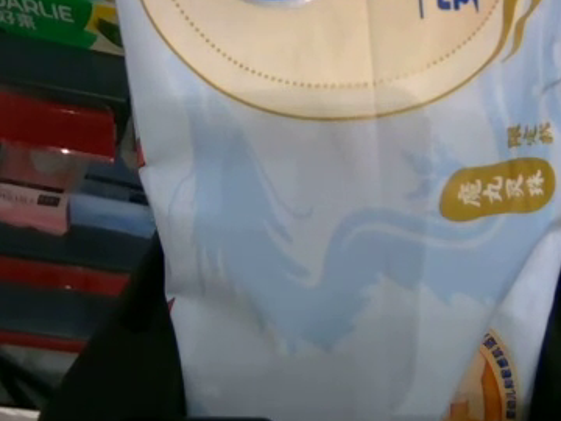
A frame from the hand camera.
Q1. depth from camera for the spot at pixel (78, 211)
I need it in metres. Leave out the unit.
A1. 0.724

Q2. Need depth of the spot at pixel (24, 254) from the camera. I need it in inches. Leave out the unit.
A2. 28.0

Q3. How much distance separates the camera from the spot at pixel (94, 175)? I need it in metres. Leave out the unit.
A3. 0.731

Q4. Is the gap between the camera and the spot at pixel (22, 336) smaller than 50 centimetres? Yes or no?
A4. no

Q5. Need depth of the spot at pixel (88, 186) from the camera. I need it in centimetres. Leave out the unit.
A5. 72.6

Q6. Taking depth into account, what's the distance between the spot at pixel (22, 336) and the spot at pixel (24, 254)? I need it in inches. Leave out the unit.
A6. 18.3

